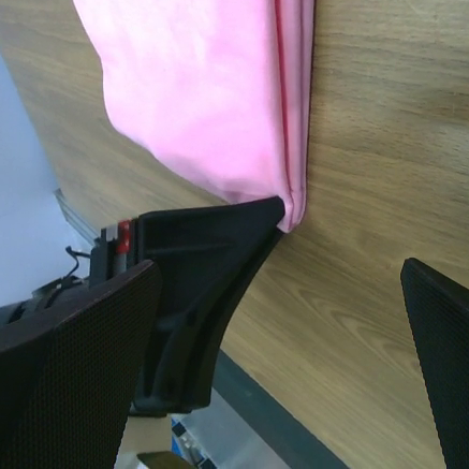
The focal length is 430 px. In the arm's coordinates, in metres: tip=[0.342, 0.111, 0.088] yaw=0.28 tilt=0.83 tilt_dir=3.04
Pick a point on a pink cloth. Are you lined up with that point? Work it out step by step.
Pink cloth: at (202, 37)
Going straight down, the gripper lands at: (392, 194)
Error right in the image ≈ -0.099 m
Error up in the image ≈ 0.057 m
Image right, in the arm's axes = (cos(yaw), sin(yaw)) = (cos(0.28), sin(0.28)) = (0.961, 0.276)
Image up, in the arm's axes = (-sin(yaw), cos(yaw)) = (-0.276, 0.961)
Move = error right × image right + error up × image up = -0.099 × (0.961, 0.276) + 0.057 × (-0.276, 0.961) = (-0.111, 0.027) m
New position = tip + move = (0.342, 0.111) + (-0.111, 0.027) = (0.231, 0.138) m
Distance to move = √((-0.111)² + 0.027²) = 0.114 m
Lined up (within 0.02 m)? 0.114 ≥ 0.02, so no
